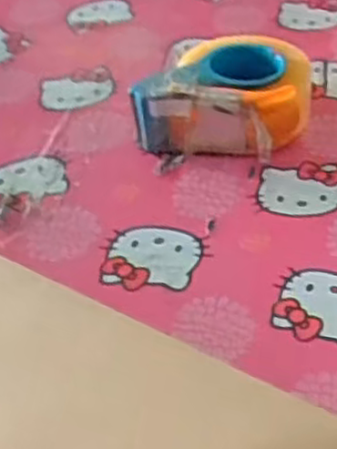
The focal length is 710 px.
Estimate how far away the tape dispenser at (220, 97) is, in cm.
69.2
